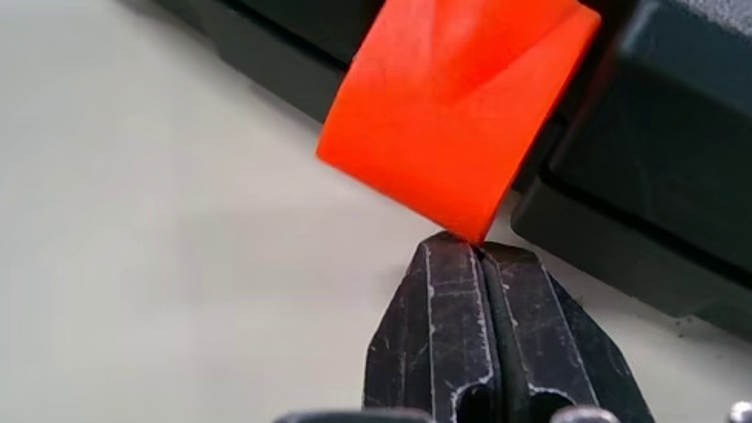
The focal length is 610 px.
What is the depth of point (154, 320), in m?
0.122
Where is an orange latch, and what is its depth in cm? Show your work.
Location: (459, 86)
Edge pixels: (368, 33), (540, 127)
Size in the image = √((540 - 368)² + (127 - 33)²) = 196 px
Actual size ≈ 2.7 cm
Distance = focal length · actual size / size in the image = 610 · 2.7 / 196 = 8.4 cm
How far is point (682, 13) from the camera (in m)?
0.072
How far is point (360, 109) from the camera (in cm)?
8.4
